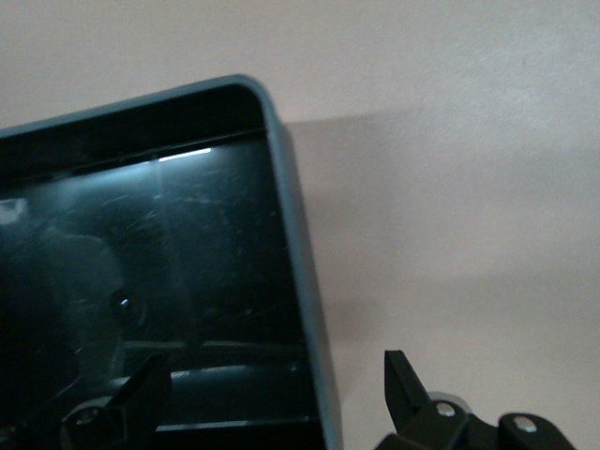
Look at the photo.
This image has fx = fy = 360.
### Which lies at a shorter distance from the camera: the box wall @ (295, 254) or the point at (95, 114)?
The point at (95, 114).

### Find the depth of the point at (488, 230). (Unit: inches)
9.2 inches.

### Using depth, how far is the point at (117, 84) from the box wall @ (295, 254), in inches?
6.9 inches.

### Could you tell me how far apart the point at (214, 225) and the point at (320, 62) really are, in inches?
5.0 inches.

